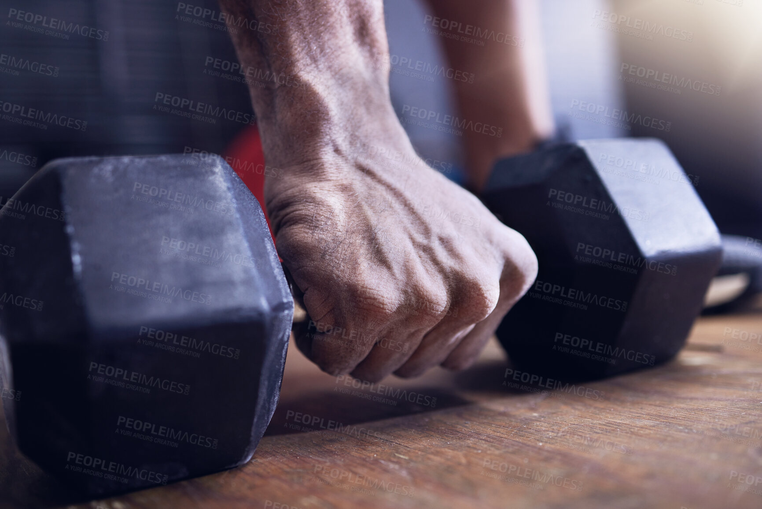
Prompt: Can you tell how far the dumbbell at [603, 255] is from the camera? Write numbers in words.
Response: Forty-four centimetres

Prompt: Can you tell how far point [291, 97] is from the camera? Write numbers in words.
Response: Forty-one centimetres

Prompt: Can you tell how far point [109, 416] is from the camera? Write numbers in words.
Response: Thirty centimetres

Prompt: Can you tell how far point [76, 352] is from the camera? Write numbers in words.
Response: Twenty-nine centimetres

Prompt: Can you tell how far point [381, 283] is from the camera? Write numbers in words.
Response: Thirty-seven centimetres

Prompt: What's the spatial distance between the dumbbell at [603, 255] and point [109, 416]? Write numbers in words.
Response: Twenty-nine centimetres

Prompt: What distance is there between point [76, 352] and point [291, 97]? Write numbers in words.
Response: Nineteen centimetres

